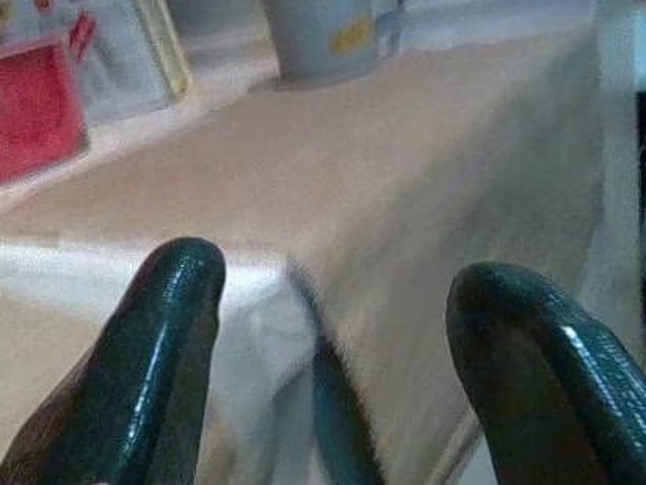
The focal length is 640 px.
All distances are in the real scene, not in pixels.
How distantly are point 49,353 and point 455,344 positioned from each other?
138mm

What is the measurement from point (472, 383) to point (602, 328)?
28 millimetres

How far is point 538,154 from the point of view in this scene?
38.0 cm

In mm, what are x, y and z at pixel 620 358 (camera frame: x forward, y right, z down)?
(71, 32, 13)

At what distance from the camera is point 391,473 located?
0.263 m

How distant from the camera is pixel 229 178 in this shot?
316 millimetres

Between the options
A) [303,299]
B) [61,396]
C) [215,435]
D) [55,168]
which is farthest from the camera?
[55,168]

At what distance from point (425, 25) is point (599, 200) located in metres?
0.195

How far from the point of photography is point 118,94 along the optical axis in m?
0.567

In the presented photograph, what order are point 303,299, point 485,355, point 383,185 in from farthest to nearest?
1. point 383,185
2. point 303,299
3. point 485,355

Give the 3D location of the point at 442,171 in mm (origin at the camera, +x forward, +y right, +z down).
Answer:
(288, 54, -32)

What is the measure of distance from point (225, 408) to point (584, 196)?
0.366 meters

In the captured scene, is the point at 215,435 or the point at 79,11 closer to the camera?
the point at 215,435

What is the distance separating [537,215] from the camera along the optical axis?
392 millimetres

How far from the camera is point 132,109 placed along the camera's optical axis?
1.888ft

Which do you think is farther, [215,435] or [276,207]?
[276,207]

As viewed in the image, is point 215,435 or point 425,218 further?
point 425,218

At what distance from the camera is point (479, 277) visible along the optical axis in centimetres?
9.4

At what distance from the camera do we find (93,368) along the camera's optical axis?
0.068 meters

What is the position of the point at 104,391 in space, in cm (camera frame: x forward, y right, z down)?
(6.4, -2.2, 1.5)

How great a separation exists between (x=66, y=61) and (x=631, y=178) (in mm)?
489

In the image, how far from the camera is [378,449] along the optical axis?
252 millimetres

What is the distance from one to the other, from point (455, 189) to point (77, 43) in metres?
0.396
